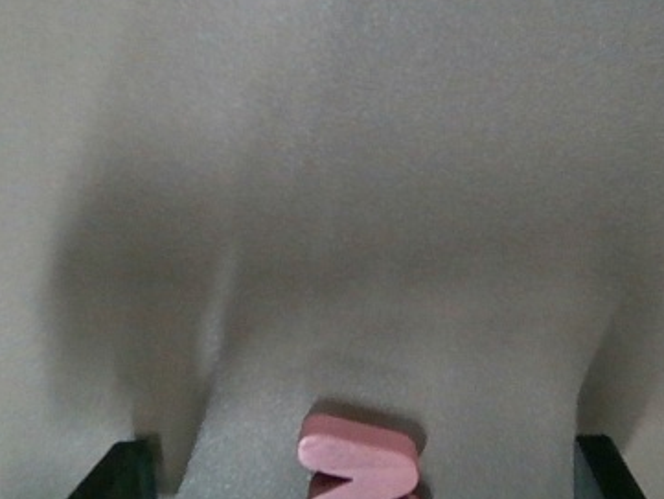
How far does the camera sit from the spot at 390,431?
Around 0.151m
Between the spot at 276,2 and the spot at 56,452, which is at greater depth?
The spot at 56,452
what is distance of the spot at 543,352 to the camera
Around 0.145m
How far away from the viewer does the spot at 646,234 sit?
Around 0.137m
